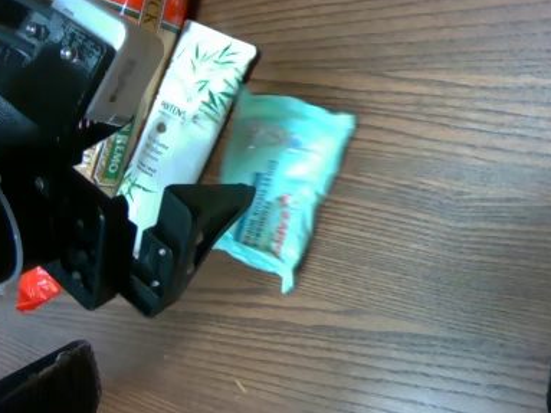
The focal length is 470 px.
Does the end effector need a leftward or rightward shift to align with the teal packet at (288,140)?
Answer:
left
Estimate depth: the teal packet at (288,140).
Answer:
32.9cm
